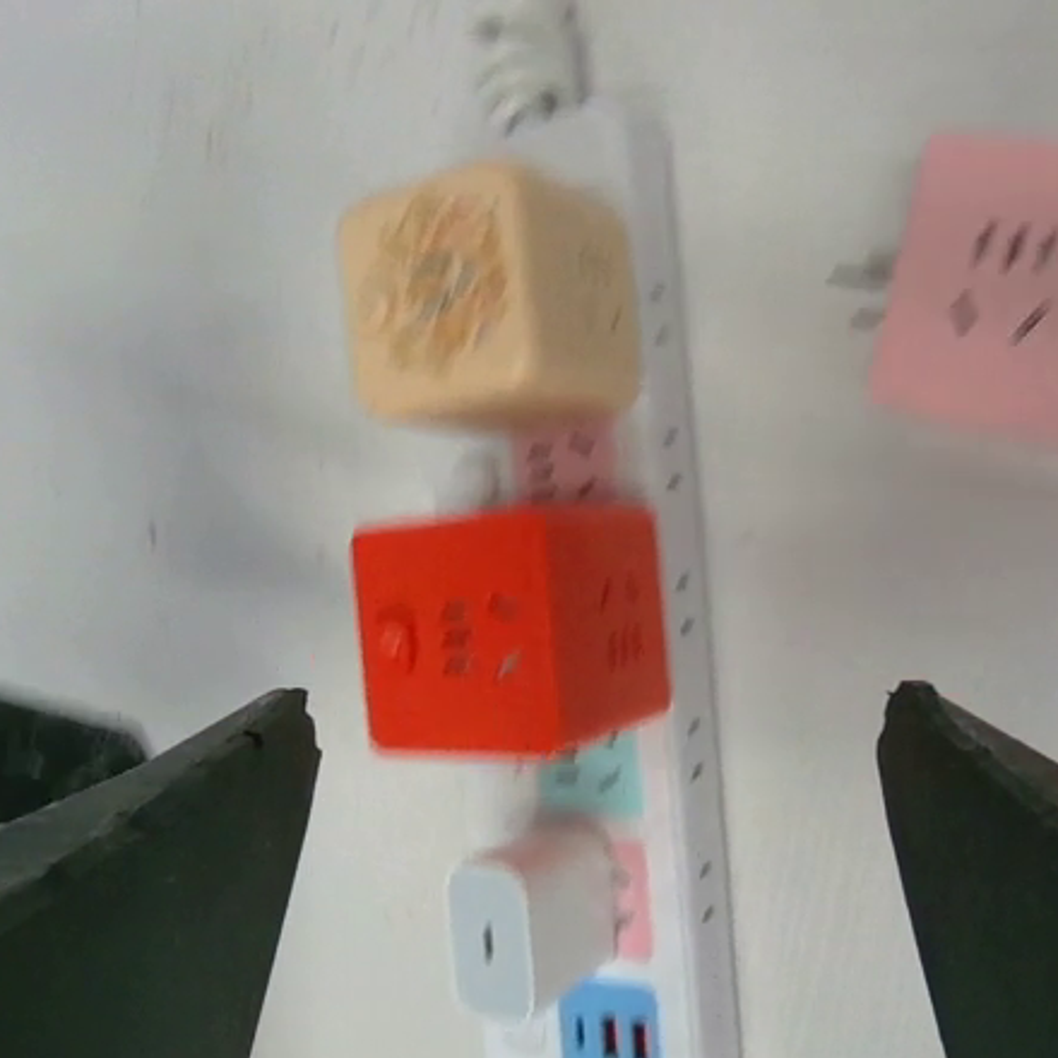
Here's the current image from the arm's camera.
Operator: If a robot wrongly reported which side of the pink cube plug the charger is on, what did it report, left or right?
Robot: right
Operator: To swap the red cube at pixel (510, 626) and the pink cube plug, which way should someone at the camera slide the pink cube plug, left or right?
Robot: left
